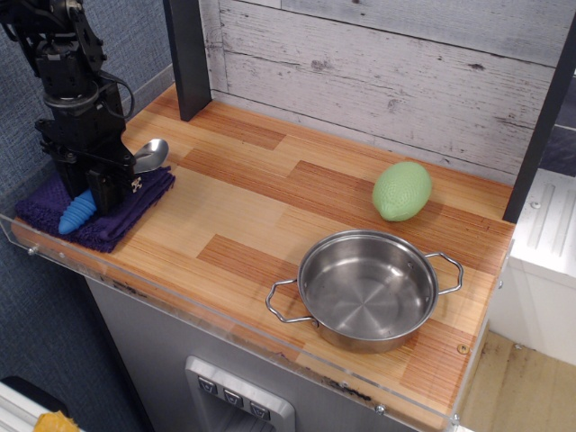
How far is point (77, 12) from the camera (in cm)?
35.6
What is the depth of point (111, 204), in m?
0.449
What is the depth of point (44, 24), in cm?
33.6
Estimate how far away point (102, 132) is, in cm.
42.9
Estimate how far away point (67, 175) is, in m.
0.456
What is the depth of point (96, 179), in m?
0.431
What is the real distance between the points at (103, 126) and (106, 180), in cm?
4.2
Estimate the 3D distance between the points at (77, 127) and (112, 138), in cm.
3.5
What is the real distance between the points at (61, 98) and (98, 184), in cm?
7.2
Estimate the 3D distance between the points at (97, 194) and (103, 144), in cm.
4.2
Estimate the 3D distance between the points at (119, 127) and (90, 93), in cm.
4.6
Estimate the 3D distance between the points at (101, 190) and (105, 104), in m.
0.068
